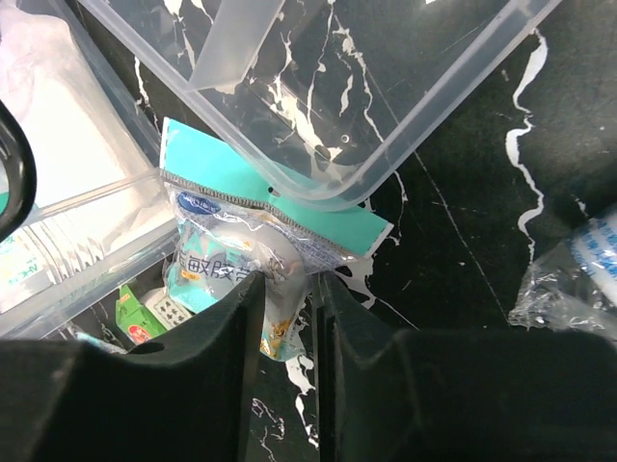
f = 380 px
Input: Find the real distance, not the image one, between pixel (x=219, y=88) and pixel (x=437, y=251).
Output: 9.5 centimeters
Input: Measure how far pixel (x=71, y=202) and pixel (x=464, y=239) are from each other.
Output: 16.2 centimeters
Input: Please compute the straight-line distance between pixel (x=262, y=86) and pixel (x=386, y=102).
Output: 4.3 centimeters
